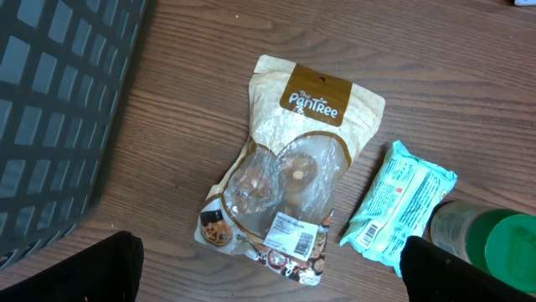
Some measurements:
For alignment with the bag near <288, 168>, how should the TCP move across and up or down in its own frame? Right 2.0 centimetres / down 6.7 centimetres.
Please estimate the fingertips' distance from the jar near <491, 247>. 23.1 centimetres.
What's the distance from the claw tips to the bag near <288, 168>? 18.9 centimetres.
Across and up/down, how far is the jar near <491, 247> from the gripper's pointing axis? Right 18.6 centimetres / down 9.8 centimetres.
